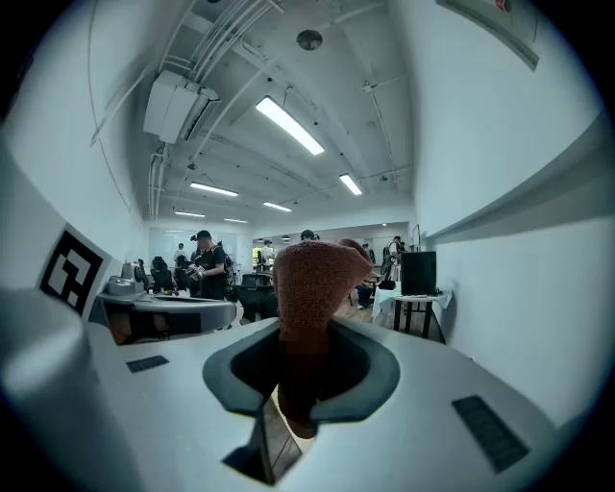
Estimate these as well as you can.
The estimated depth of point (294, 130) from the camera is 1.62 m.
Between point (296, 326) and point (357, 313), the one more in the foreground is point (296, 326).
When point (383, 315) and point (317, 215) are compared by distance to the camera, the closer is point (383, 315).
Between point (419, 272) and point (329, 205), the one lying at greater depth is point (329, 205).
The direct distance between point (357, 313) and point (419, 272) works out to 1.75 m.
